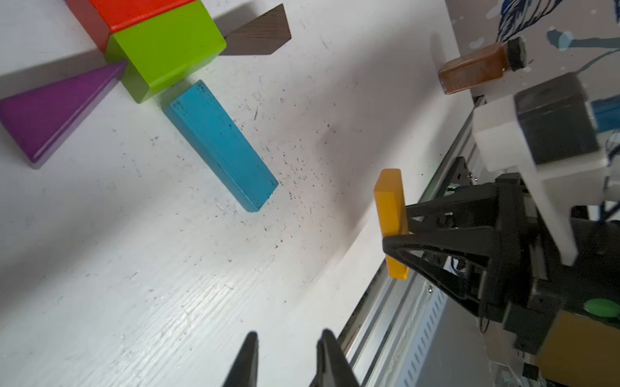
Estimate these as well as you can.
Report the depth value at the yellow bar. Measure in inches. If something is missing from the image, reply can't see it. Around 8.7 inches.
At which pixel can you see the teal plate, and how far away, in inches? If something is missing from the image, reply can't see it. can't see it
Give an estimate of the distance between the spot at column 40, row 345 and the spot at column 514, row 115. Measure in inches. roughly 10.2 inches
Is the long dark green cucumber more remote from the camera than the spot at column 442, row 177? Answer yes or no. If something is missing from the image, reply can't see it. can't see it
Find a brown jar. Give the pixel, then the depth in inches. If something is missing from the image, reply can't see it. column 473, row 69, 17.7 inches
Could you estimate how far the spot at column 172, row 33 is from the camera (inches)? The spot at column 172, row 33 sits about 6.0 inches away.
